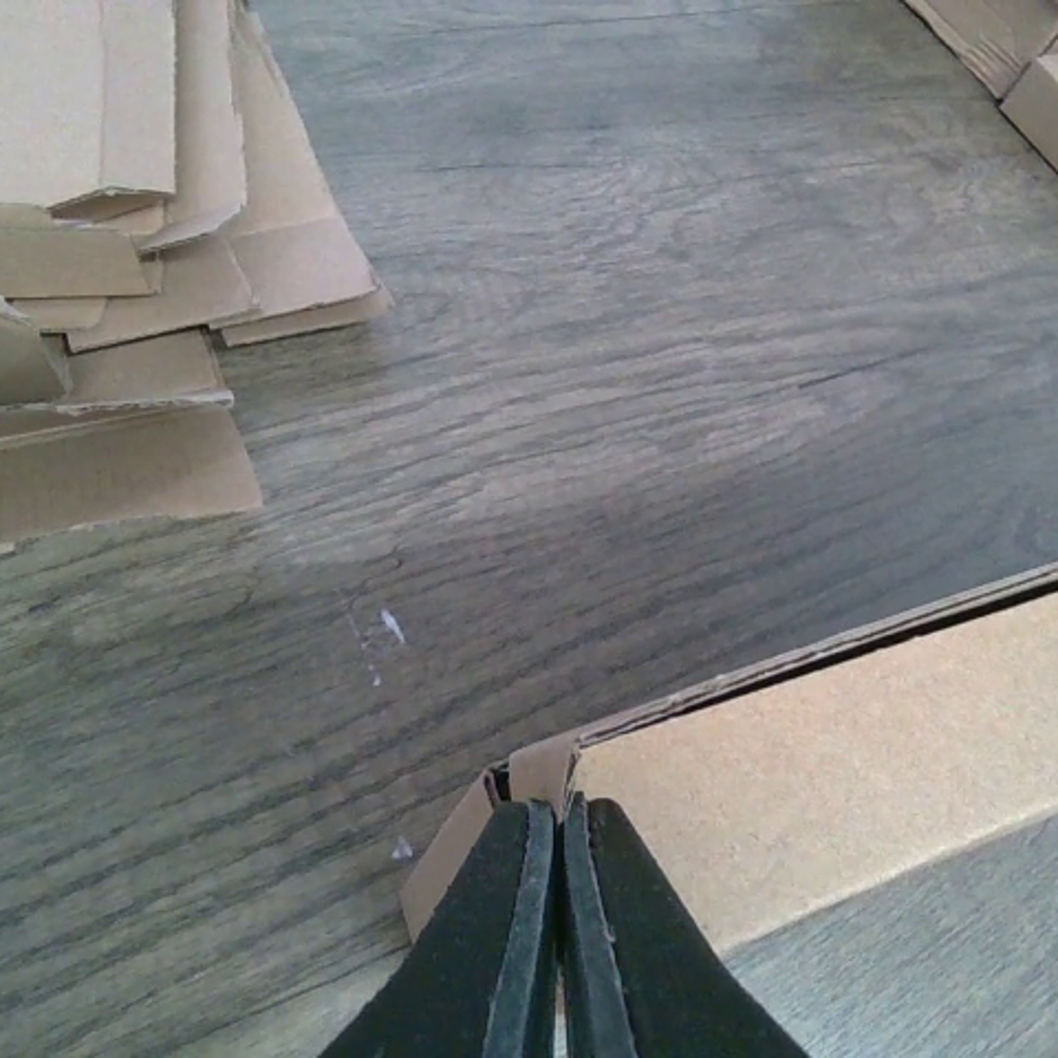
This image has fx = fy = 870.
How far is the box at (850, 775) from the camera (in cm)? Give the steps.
Actual size ≈ 3.4 cm
Edge pixels: (805, 651), (887, 877)
Apparent size = √((887 − 805)² + (877 − 651)²) = 240 px
Depth = focal length × actual size ÷ apparent size = 870 × 3.4 ÷ 240 = 12.3 cm
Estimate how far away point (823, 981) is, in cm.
23.5
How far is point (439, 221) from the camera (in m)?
0.340
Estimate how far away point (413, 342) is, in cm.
30.8
